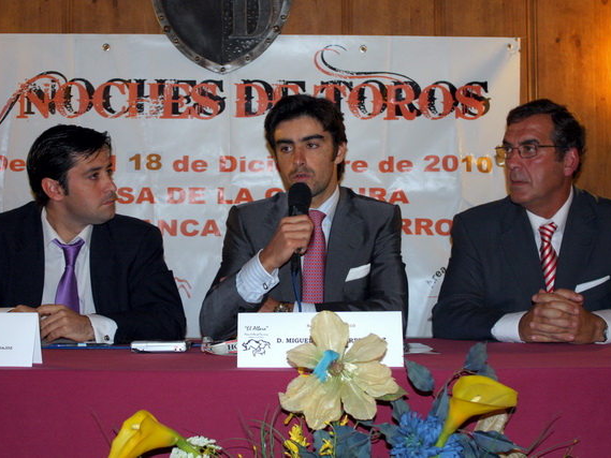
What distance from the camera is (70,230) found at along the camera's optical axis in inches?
101

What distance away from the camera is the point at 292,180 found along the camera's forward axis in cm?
251

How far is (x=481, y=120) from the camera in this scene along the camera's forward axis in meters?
3.27

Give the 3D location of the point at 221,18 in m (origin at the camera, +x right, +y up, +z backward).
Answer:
(-0.39, 0.99, -3.26)

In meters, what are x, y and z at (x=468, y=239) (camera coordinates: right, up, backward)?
(0.59, -0.04, -2.51)

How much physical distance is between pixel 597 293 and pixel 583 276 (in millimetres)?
77

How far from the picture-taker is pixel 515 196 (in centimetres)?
251

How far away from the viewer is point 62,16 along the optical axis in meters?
3.36

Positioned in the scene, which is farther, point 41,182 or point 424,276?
point 424,276

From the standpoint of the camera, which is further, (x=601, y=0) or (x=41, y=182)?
(x=601, y=0)

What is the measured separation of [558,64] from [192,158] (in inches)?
73.4

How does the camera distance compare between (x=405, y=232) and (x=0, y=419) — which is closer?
(x=0, y=419)

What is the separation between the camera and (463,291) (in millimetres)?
2416

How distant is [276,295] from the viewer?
241cm

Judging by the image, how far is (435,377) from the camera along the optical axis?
125cm

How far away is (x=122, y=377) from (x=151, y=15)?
252 centimetres

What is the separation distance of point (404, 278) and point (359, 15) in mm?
1569

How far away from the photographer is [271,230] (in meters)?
2.48

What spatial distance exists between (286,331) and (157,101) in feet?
7.12

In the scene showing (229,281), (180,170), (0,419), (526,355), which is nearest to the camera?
(0,419)

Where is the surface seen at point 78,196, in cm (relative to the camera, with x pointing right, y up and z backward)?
(-81, 12, -249)

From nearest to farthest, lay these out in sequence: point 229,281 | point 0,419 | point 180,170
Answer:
point 0,419, point 229,281, point 180,170

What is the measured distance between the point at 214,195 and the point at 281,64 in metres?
0.69
